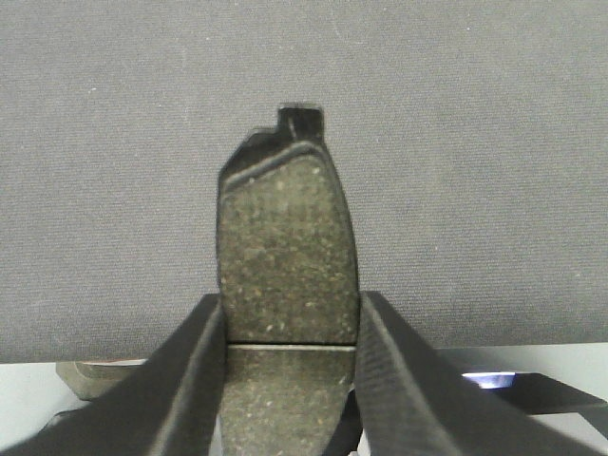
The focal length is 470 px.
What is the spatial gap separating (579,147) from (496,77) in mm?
76

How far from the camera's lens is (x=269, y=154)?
106 mm

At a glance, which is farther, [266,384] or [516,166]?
[516,166]

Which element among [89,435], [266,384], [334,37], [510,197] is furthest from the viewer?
[334,37]

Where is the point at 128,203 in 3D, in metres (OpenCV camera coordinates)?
(-0.115, -0.003, 0.332)

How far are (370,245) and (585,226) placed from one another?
145mm

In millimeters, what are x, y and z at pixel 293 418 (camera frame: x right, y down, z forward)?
(0, 54, 121)

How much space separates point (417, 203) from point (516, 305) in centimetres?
9.1

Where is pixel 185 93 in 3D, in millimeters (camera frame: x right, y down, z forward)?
(-79, -85, 350)

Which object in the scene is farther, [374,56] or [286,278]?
[374,56]

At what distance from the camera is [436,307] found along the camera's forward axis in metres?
0.31

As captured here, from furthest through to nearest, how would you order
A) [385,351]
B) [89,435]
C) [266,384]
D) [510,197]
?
[510,197]
[266,384]
[385,351]
[89,435]

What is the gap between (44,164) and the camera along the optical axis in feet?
1.12

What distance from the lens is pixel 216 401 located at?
103mm

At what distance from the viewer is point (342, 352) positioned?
0.375 ft

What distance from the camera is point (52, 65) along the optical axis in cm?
36.0

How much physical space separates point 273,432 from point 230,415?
0.01m

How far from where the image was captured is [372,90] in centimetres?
34.5

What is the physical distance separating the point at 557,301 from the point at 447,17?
21.9cm

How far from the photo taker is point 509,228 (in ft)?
1.04

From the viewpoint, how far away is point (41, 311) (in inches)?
12.51

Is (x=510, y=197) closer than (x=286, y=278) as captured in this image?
No

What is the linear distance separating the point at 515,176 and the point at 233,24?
236 mm
